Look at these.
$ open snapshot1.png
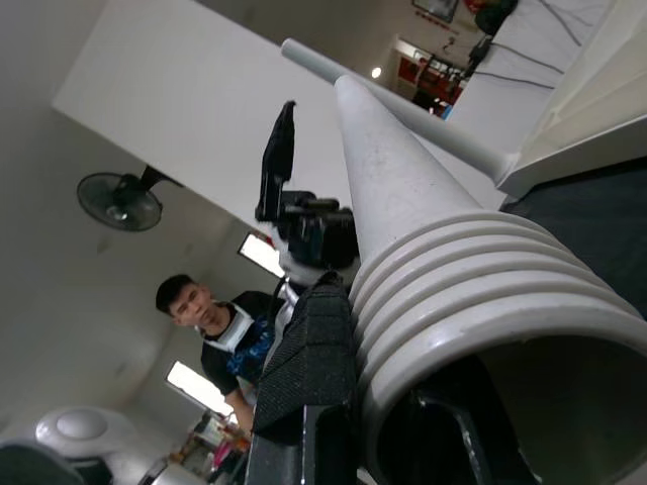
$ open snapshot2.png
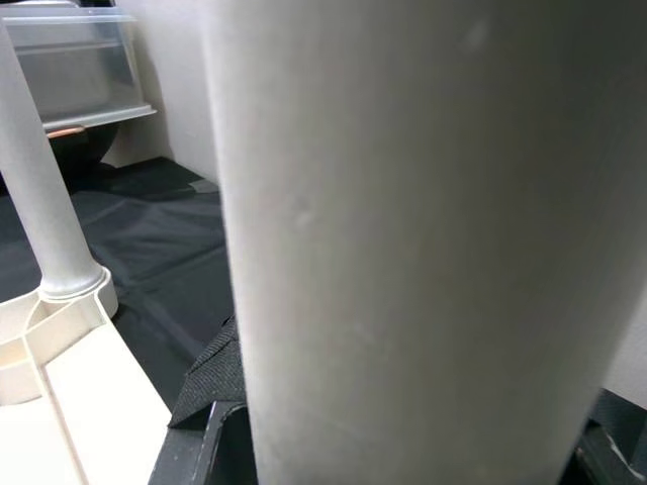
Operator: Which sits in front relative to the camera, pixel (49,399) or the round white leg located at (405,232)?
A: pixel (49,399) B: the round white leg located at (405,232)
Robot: B
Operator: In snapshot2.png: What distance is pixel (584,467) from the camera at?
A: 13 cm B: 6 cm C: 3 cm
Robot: B
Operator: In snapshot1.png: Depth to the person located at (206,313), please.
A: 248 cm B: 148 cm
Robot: B
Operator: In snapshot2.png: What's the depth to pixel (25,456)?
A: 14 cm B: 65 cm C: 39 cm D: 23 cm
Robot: D
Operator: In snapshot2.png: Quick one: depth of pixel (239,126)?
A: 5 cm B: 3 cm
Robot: A
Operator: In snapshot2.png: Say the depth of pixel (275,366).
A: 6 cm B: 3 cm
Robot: A
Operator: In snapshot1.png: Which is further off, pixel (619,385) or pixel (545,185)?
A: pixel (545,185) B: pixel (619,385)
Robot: A
